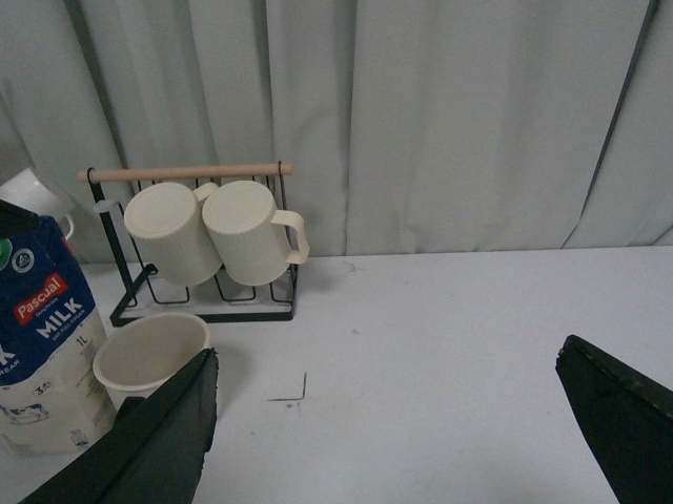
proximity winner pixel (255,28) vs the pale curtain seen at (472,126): pixel (255,28)
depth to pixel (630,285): 55.9 cm
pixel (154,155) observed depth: 53.1 cm
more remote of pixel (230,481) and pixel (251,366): pixel (251,366)
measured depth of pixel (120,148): 53.6 cm
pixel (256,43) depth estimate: 44.7 cm
